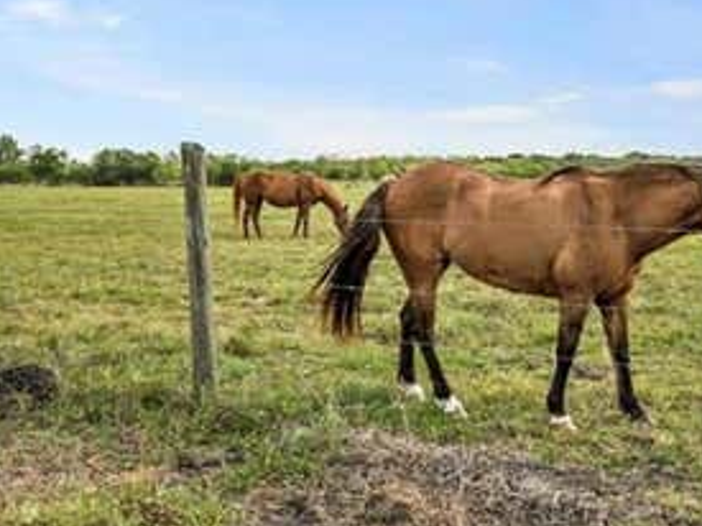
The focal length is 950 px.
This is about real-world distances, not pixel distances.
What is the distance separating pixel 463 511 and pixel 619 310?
2269mm

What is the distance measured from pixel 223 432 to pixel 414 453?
124 cm

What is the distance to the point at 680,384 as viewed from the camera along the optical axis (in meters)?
6.51

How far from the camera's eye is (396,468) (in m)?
4.63

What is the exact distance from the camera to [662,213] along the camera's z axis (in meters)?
5.76

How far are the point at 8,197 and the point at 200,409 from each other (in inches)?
1415

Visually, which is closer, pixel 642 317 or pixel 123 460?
pixel 123 460

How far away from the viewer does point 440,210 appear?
630 centimetres

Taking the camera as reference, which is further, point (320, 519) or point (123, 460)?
point (123, 460)

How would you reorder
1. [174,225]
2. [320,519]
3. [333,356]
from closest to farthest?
[320,519]
[333,356]
[174,225]

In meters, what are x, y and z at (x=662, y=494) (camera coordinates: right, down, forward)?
(1.44, 1.07, 4.36)

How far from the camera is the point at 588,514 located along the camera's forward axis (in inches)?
160

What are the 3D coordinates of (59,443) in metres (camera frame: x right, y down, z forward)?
(-1.54, 0.95, 5.50)

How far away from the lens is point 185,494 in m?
4.40

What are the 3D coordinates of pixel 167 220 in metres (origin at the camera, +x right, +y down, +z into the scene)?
(-4.50, -1.09, 24.49)

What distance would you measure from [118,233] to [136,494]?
16333 mm

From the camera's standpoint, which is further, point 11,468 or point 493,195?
point 493,195

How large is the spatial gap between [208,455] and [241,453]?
166 mm

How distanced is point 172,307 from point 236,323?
4.28 ft

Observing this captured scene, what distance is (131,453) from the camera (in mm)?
5260

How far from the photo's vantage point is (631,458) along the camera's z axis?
197 inches

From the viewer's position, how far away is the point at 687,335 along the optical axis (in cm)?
840

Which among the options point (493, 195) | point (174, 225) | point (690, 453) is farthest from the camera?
point (174, 225)
